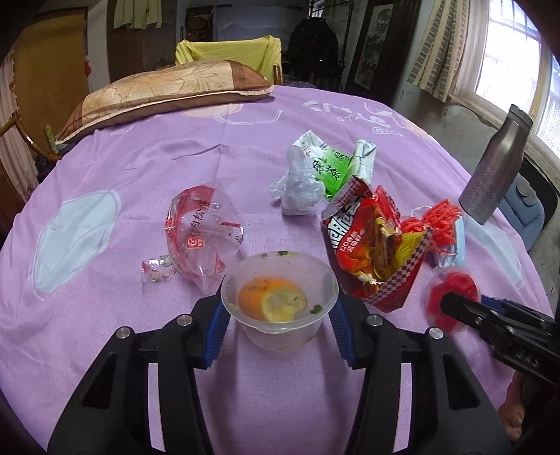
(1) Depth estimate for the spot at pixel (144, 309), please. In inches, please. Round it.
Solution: In camera coordinates, the spot at pixel (144, 309) has a depth of 5 inches.
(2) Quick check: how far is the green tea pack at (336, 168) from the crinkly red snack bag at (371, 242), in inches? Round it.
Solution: The crinkly red snack bag at (371, 242) lies at a distance from the green tea pack at (336, 168) of about 6 inches.
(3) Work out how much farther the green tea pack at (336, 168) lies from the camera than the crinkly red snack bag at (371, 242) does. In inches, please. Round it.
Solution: Seen from the camera, the green tea pack at (336, 168) lies further off than the crinkly red snack bag at (371, 242) by about 5 inches.
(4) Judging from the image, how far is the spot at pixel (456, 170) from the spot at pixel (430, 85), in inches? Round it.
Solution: A string stretched from the spot at pixel (456, 170) to the spot at pixel (430, 85) would measure 39 inches.
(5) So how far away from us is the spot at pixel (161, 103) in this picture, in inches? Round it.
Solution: The camera sees the spot at pixel (161, 103) at a depth of 15 inches.
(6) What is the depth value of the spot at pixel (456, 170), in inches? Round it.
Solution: The spot at pixel (456, 170) lies at roughly 14 inches from the camera.
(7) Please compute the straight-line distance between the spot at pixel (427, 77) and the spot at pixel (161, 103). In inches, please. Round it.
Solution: A string stretched from the spot at pixel (427, 77) to the spot at pixel (161, 103) would measure 52 inches.
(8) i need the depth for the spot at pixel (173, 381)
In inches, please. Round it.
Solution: The depth of the spot at pixel (173, 381) is 2 inches.
